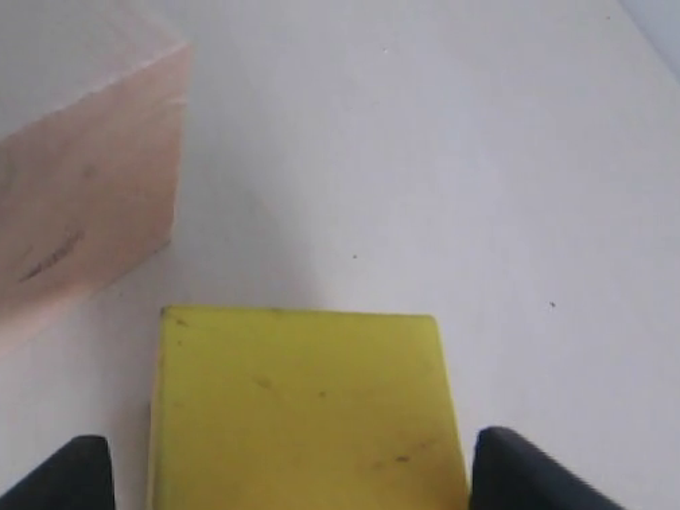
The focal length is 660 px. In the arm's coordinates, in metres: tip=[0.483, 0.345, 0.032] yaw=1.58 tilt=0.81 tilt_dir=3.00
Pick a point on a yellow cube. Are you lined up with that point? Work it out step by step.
Yellow cube: pixel (309, 478)
Where the gripper would land, going straight down: (293, 484)
Gap right in the picture ≈ 0.002 m
Gap up in the picture ≈ 0.000 m
Picture right, in the arm's axes = (cos(yaw), sin(yaw)) = (cos(1.58), sin(1.58)) = (-0.009, 1.000)
Picture up, in the arm's axes = (-sin(yaw), cos(yaw)) = (-1.000, -0.009)
Move = gap right * picture right + gap up * picture up = 0.002 * (-0.009, 1.000) + 0.000 * (-1.000, -0.009) = (0.000, 0.002) m
Target = tip + move = (0.483, 0.345) + (0.000, 0.002) = (0.483, 0.347) m
Distance to move = sqrt(0.000^2 + 0.002^2) = 0.002 m
Lined up (within 0.02 m)? 0.002 < 0.02, so yes
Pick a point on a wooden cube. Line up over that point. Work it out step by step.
Wooden cube: pixel (31, 202)
Where the gripper would land, going straight down: (293, 484)
Gap right in the picture ≈ -0.055 m
Gap up in the picture ≈ 0.057 m
Picture right, in the arm's axes = (cos(yaw), sin(yaw)) = (cos(1.58), sin(1.58)) = (-0.009, 1.000)
Picture up, in the arm's axes = (-sin(yaw), cos(yaw)) = (-1.000, -0.009)
Move = gap right * picture right + gap up * picture up = -0.055 * (-0.009, 1.000) + 0.057 * (-1.000, -0.009) = (-0.057, -0.056) m
Target = tip + move = (0.483, 0.345) + (-0.057, -0.056) = (0.426, 0.289) m
Distance to move = sqrt((-0.057)^2 + (-0.056)^2) = 0.080 m
Lined up before the move (within 0.02 m)? 0.080 >= 0.02, so no
